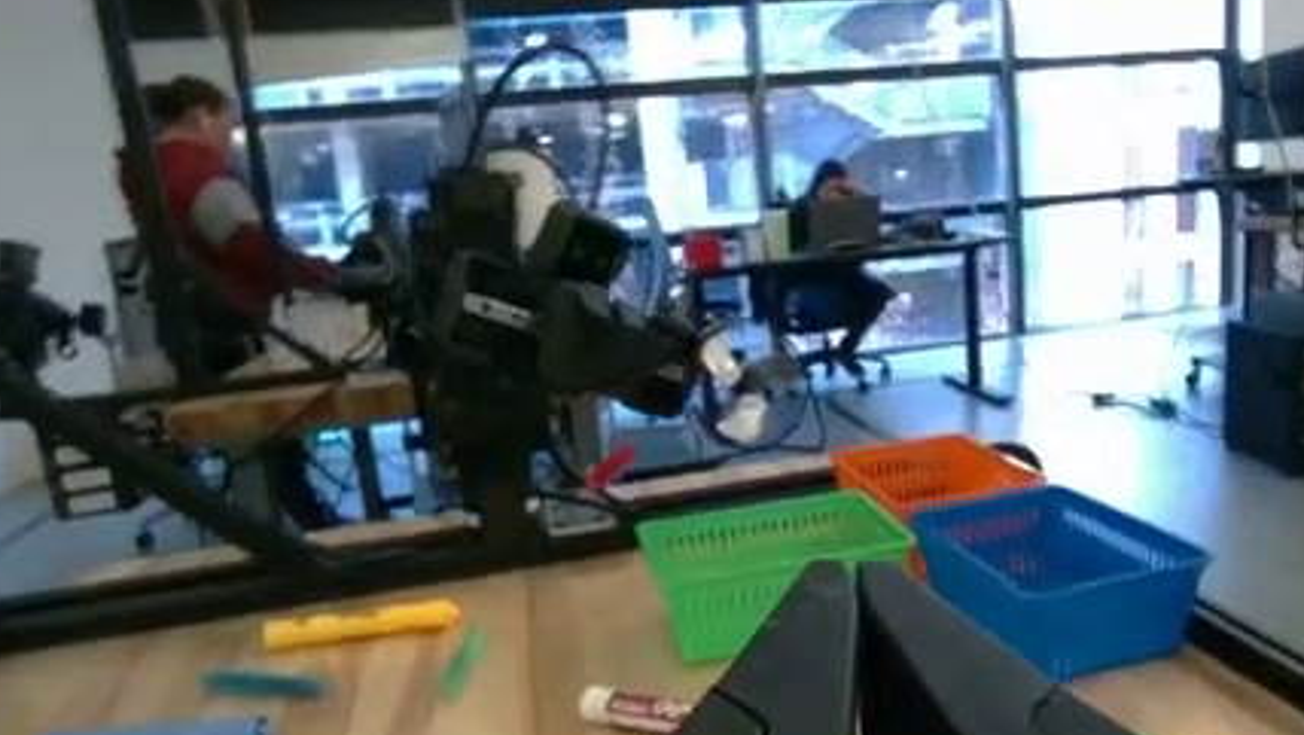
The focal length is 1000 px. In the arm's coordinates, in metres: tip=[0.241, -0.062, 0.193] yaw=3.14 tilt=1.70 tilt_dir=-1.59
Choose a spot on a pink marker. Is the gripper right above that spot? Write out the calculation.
Pink marker: at (613, 709)
Going straight down, the gripper lands: below the image
Error right in the image ≈ -0.115 m
Error up in the image ≈ 0.357 m
Image right, in the arm's axes = (cos(yaw), sin(yaw)) = (cos(3.14), sin(3.14)) = (-1.000, 0.002)
Image up, in the arm's axes = (-sin(yaw), cos(yaw)) = (-0.002, -1.000)
Move = error right * image right + error up * image up = -0.115 * (-1.000, 0.002) + 0.357 * (-0.002, -1.000) = (0.114, -0.357) m
Goal = tip + move = (0.241, -0.062) + (0.114, -0.357) = (0.355, -0.419) m
Length of the move = sqrt(0.114^2 + (-0.357)^2) = 0.375 m
Lined up (within 0.02 m)? 0.375 >= 0.02, so no
